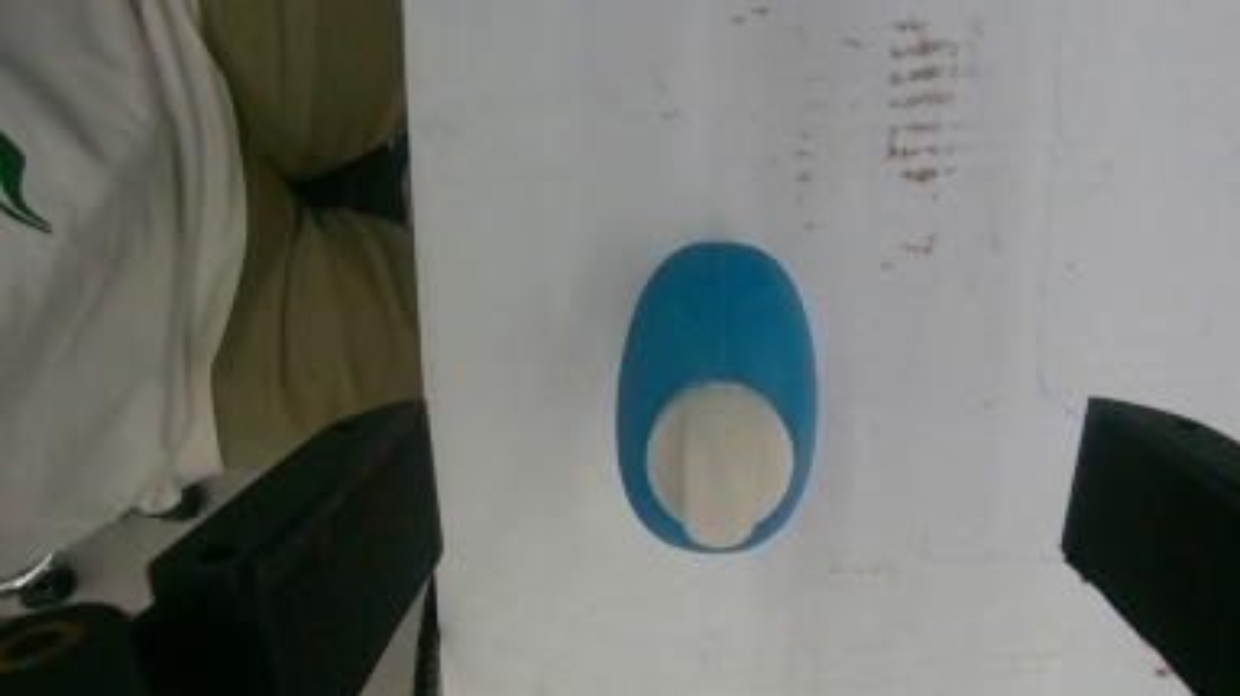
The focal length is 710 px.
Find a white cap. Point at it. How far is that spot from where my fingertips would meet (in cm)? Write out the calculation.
Where the fingertips would meet: pixel (741, 428), depth: about 11.2 cm
White cap: pixel (720, 464), depth: about 15.0 cm
Forward = object depth - fingertip depth = 15.0 - 11.2 = 3.8 cm
Right of the fingertips: about -0.2 cm
Down from the fingertips: about 1.0 cm
Total distance = sqrt(forward^2 + right^2 + down^2) = sqrt(3.8^2 + (-0.2)^2 + 1.0^2) = 3.9 cm
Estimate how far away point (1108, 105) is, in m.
0.323
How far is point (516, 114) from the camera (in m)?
0.326
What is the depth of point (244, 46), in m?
0.408
